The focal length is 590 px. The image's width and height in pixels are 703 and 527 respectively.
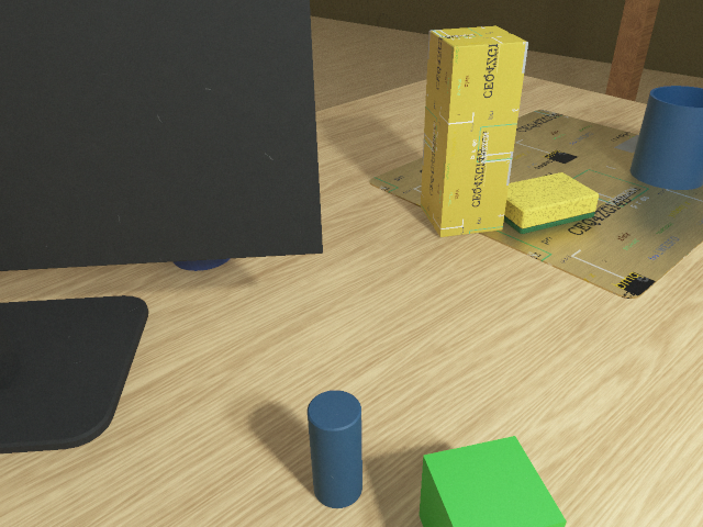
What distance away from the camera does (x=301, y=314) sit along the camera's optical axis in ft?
1.733

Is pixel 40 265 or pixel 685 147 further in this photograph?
pixel 685 147

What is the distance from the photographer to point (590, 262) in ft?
1.922

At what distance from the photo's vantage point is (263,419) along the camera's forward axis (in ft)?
1.398

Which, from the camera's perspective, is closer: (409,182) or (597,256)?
(597,256)

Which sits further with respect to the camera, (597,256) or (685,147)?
(685,147)

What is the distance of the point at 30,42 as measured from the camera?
1.107ft

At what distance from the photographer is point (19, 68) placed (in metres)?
0.345

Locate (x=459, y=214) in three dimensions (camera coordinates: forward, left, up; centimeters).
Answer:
(62.1, -11.4, 5.1)

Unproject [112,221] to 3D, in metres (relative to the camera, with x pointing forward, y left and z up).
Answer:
(0.403, 0.163, 0.029)

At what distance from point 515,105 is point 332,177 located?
27.6 cm

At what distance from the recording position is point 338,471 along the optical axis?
345mm

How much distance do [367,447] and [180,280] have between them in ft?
0.890

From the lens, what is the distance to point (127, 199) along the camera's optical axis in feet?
1.295

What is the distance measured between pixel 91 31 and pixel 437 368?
13.08 inches

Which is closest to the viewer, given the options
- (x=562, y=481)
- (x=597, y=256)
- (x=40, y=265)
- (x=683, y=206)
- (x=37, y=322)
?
(x=562, y=481)

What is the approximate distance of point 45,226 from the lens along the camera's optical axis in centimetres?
40.1

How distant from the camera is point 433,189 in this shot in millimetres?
634

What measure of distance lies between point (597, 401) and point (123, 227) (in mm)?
362

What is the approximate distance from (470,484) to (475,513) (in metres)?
0.017

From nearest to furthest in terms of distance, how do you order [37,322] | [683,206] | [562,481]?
[562,481]
[37,322]
[683,206]

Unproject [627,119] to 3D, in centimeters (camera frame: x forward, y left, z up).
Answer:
(93.0, -43.5, 22.8)

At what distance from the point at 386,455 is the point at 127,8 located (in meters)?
0.318
